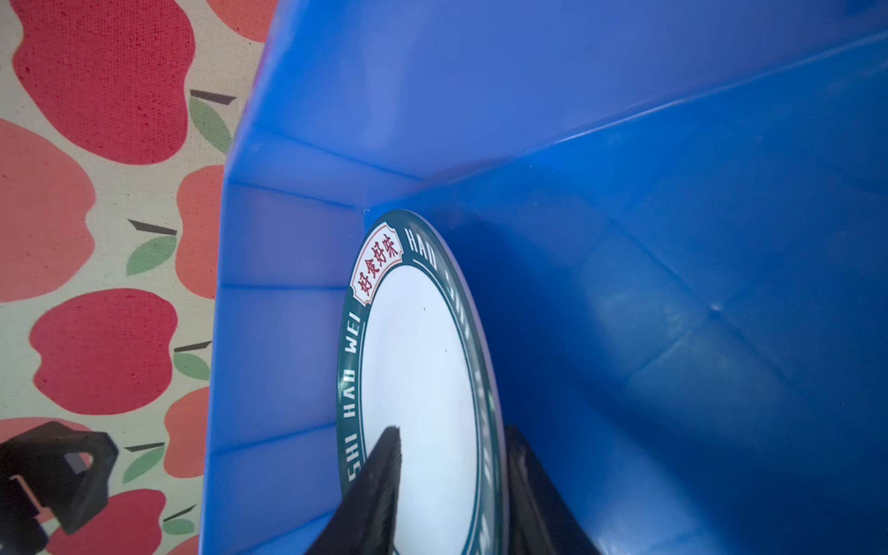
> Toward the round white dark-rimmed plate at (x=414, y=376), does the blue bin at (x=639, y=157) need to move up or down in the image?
down
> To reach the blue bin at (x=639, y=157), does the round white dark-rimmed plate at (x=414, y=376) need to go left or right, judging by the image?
right
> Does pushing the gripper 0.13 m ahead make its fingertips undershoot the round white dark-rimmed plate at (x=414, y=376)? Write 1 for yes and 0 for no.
0
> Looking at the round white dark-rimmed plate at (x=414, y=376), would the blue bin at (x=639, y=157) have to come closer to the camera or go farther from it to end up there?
farther
